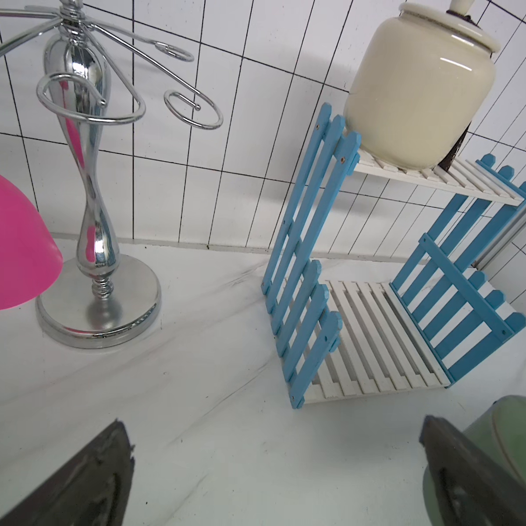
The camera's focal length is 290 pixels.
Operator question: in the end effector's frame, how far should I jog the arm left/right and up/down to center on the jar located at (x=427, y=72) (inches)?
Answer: 5.3 in right; 4.4 in up
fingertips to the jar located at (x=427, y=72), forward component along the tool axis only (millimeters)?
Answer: 232 mm
